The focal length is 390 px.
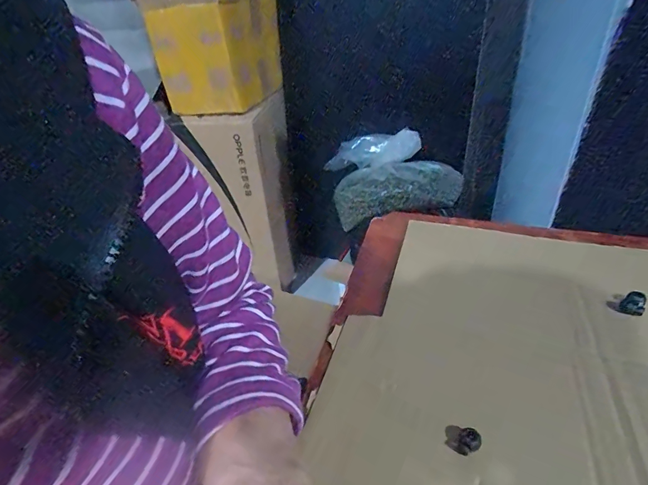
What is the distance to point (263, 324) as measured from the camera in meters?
0.29

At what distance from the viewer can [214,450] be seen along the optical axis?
0.678 feet

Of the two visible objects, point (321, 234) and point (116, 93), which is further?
point (321, 234)

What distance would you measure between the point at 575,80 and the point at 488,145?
0.42 metres

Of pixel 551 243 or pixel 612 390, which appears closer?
pixel 612 390

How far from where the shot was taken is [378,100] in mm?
821

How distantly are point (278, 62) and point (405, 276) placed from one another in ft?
2.44

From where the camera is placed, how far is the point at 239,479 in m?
0.19

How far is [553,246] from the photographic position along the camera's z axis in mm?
470

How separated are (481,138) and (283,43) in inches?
20.39

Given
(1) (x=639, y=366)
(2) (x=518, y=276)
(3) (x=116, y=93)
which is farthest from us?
(2) (x=518, y=276)

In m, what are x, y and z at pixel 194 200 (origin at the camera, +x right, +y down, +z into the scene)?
(-0.079, -0.026, 0.236)

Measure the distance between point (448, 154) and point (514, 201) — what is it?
183mm

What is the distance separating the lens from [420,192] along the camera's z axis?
870 mm

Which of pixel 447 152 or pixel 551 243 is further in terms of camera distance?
pixel 447 152

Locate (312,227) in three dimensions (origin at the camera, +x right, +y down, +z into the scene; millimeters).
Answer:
(-31, -42, 1056)

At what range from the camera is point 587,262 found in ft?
1.41

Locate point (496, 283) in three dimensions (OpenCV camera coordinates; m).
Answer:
(0.189, 0.045, 0.425)

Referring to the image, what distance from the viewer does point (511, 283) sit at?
0.42 meters

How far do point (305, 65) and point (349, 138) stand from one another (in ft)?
0.64

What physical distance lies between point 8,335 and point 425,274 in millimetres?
384

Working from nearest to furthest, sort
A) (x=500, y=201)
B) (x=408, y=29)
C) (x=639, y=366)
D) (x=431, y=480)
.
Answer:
(x=431, y=480) → (x=639, y=366) → (x=408, y=29) → (x=500, y=201)

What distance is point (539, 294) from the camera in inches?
16.11
